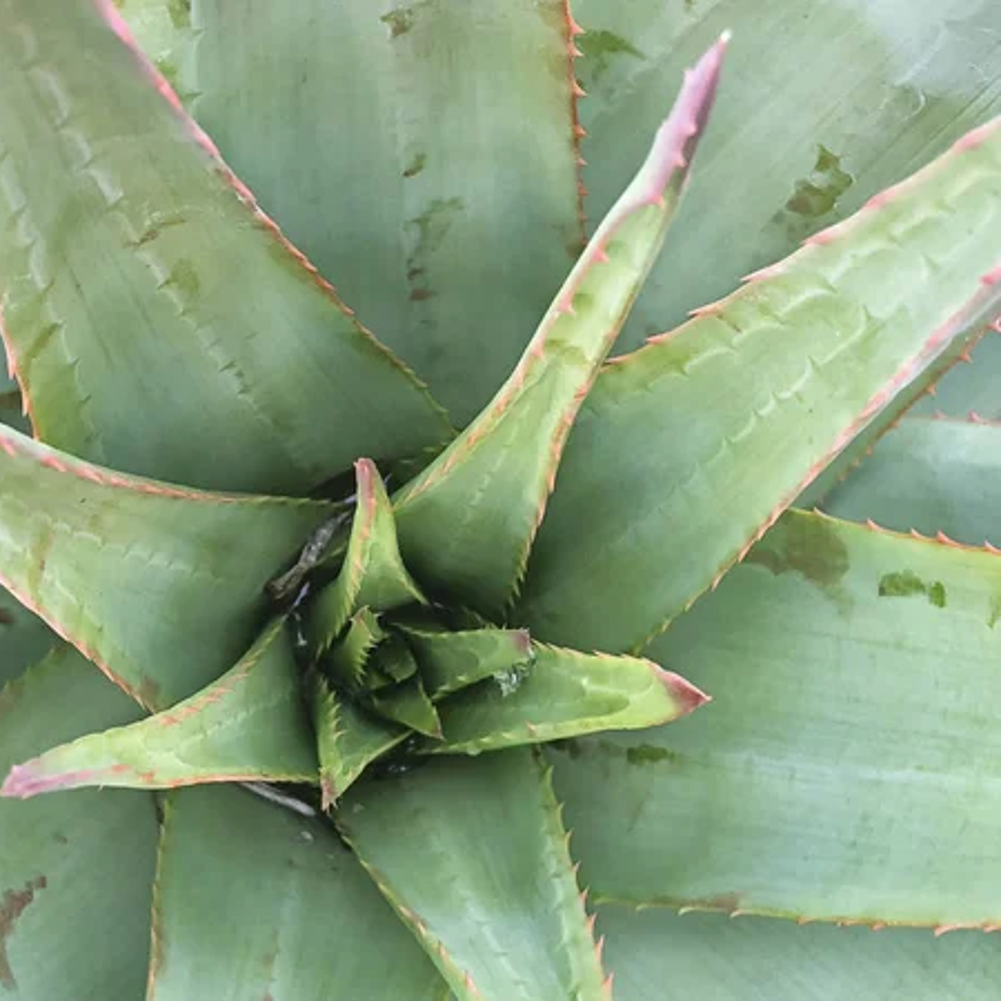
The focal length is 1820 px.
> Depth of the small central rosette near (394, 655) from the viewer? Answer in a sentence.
Its depth is about 521 mm.
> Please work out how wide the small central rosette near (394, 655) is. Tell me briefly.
83 mm wide.
